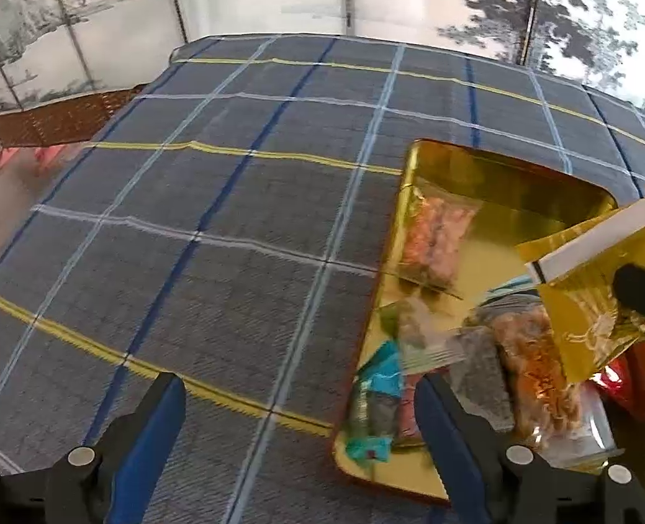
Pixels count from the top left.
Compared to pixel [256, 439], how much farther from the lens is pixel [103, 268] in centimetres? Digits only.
7.6
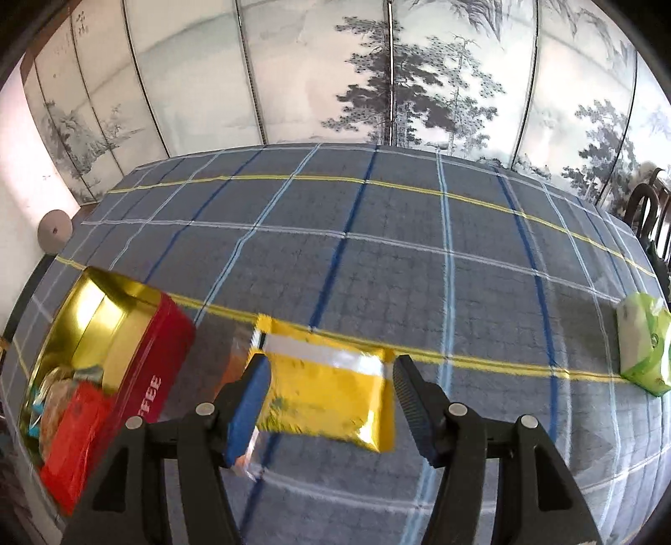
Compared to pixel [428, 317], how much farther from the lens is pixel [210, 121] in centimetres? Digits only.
60.6
